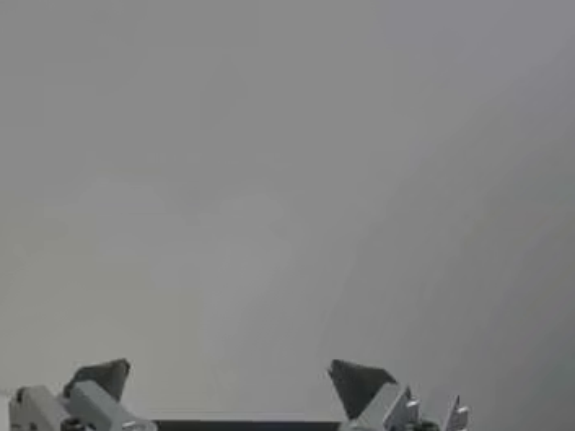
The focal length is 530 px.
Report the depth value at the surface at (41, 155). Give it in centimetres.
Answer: 59.1 centimetres
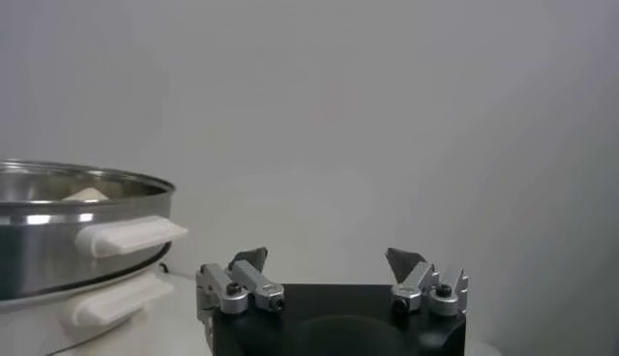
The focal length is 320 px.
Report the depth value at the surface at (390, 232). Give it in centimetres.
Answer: 56.7 centimetres
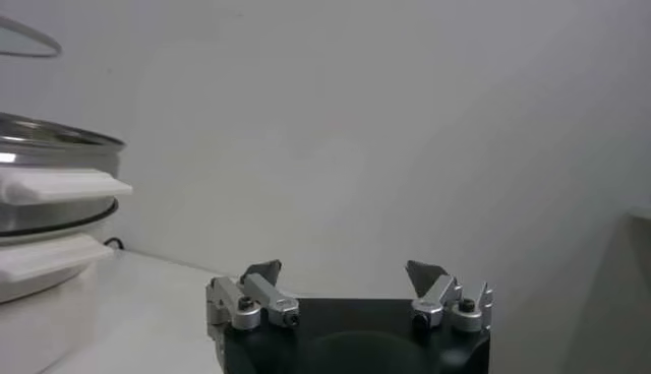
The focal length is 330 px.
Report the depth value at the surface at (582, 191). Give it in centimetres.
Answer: 51.7 centimetres
